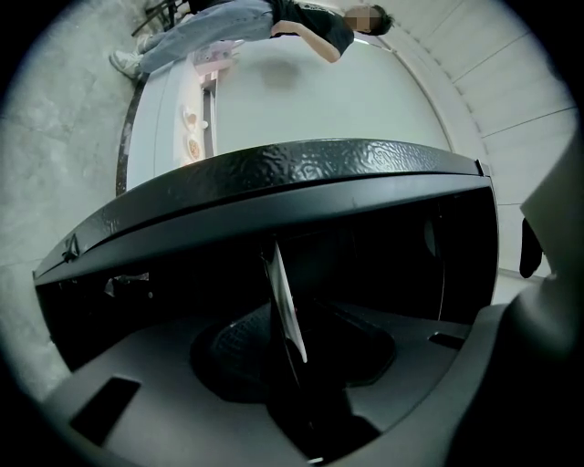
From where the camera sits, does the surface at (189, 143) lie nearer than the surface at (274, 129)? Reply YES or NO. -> YES
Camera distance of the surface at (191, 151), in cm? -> 53.2
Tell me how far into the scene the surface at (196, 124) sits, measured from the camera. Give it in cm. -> 56.7
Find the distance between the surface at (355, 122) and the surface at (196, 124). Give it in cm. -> 97.5
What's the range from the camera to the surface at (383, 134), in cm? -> 73.0
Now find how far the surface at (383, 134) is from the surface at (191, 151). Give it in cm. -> 118.4
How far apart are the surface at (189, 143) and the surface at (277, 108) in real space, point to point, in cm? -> 55.4
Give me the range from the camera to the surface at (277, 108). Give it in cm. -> 67.9
